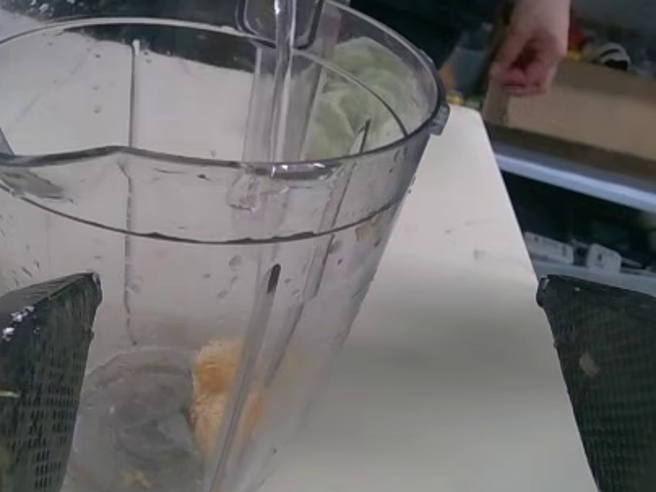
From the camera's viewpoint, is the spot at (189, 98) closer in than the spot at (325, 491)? Yes.
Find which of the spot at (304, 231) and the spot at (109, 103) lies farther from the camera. The spot at (109, 103).
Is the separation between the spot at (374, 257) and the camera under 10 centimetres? No.
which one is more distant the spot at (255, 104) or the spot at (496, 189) The spot at (496, 189).
